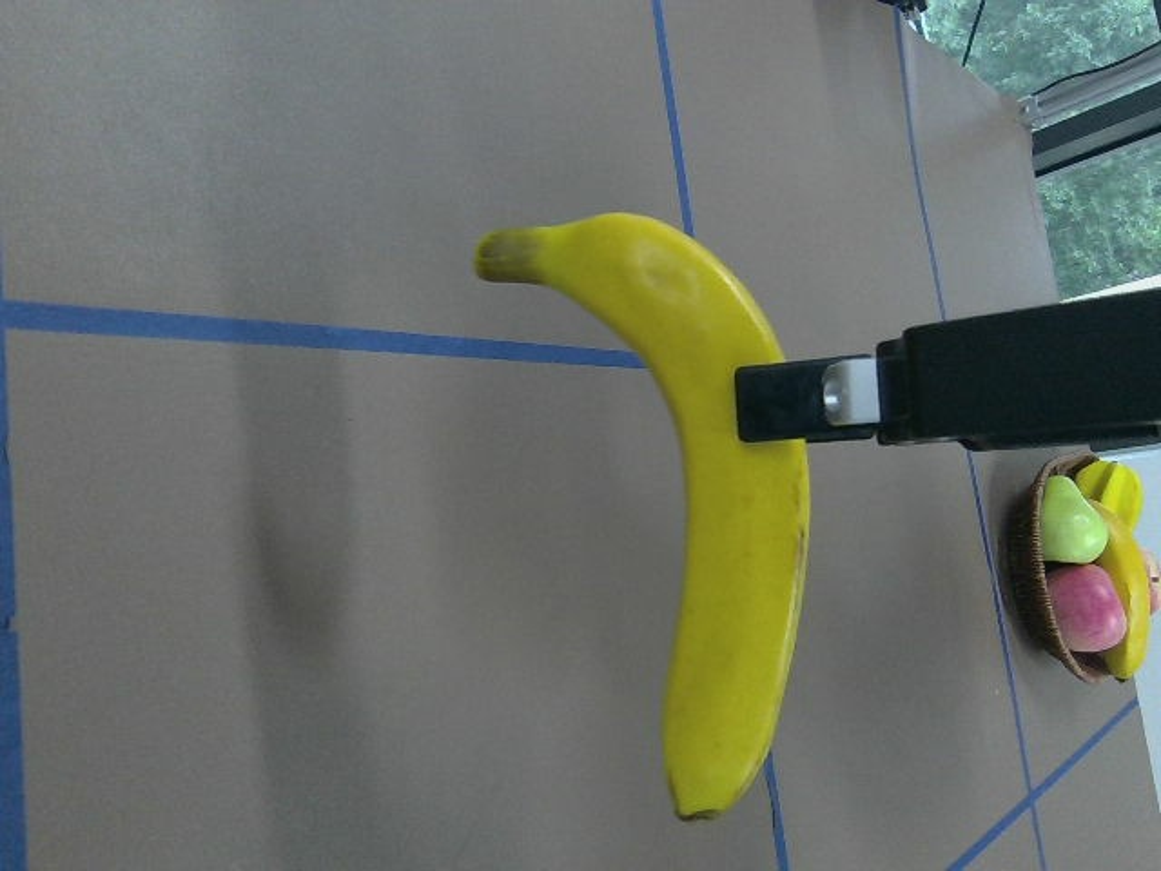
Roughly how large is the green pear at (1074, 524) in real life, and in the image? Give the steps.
Real size ≈ 8.0 cm
Endpoints: (1074, 483), (1074, 563)
Apparent size = 563 − 483 = 80 px
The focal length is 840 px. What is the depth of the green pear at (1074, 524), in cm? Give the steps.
Distance = focal length × real size ÷ apparent size = 840 × 8.0 ÷ 80 = 84.0 cm
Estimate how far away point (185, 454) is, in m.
0.317
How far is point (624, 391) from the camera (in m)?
0.494
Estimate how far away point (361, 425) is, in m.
0.370
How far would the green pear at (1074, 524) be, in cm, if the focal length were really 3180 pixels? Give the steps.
Distance = focal length × real size ÷ apparent size = 3180 × 8.0 ÷ 80 = 318.0 cm
